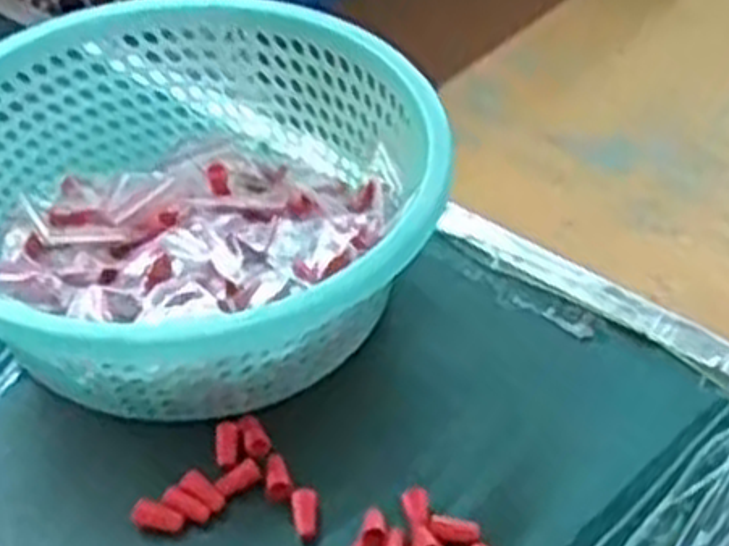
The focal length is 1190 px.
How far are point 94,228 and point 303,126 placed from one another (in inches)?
5.66

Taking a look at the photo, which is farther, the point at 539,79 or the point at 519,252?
the point at 539,79

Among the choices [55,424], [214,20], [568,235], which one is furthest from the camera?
[568,235]

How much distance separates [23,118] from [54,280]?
11.2 centimetres

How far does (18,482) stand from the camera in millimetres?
604

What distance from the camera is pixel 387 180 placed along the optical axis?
67.6cm

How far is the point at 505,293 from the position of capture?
2.178 ft

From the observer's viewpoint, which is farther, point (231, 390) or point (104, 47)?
point (104, 47)

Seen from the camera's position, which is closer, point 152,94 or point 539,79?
point 152,94

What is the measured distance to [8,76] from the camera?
2.233ft

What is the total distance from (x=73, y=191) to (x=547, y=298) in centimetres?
27.5

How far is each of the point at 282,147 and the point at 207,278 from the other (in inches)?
6.49

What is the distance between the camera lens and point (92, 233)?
0.66 metres

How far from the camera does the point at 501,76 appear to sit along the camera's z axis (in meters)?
1.97

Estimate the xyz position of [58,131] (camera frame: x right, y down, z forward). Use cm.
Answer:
(-17.7, -8.2, 70.8)

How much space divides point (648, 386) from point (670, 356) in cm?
2.1

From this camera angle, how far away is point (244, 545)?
1.841 feet

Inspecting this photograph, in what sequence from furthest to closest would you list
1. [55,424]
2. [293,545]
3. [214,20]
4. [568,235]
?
[568,235] > [214,20] > [55,424] > [293,545]

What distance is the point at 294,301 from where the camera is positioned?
55.6cm

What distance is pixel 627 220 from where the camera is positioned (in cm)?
185.4

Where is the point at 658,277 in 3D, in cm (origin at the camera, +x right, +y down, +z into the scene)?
(44.2, 0.6, 175.9)

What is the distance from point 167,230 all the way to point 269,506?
6.51 inches

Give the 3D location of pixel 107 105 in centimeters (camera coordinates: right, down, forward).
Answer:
(-15.2, -9.9, 72.2)
